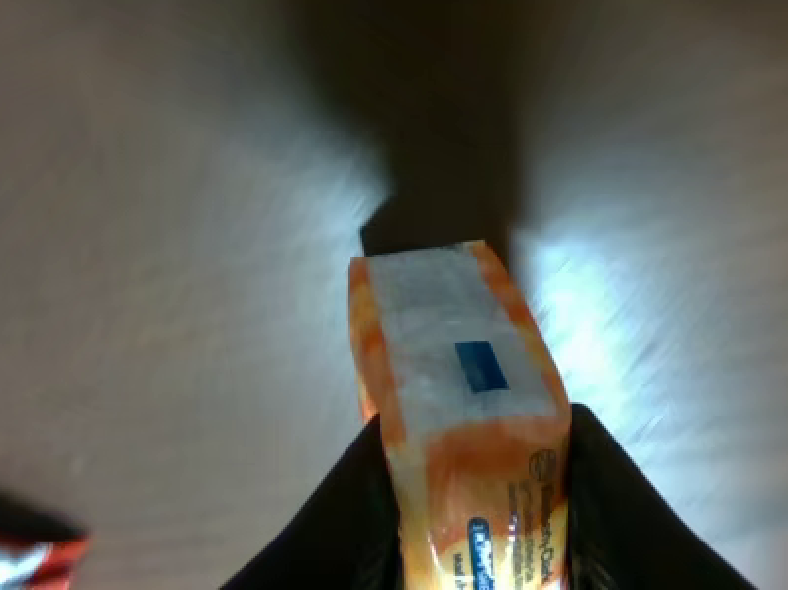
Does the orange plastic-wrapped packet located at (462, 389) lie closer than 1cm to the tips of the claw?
nope
